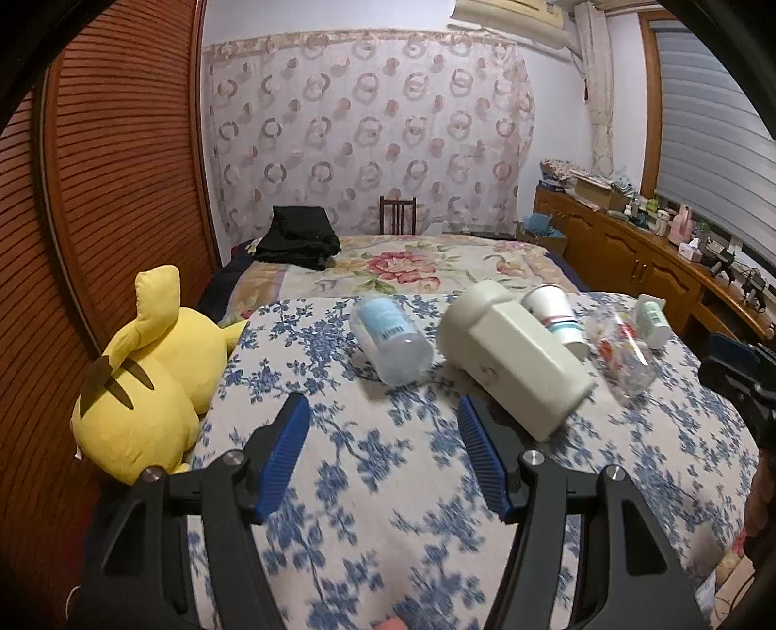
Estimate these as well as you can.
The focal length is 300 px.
| farthest of the cream faceted mug and the black bag | The black bag. |
| measured distance the yellow plush toy at (151, 378) to the black bag at (301, 237) | 838 millimetres. |
| width of the blue label | 38 millimetres. |
| depth order the chair vs the blue label - farther | The chair. |
| sensor-to-yellow plush toy distance | 388 millimetres. |
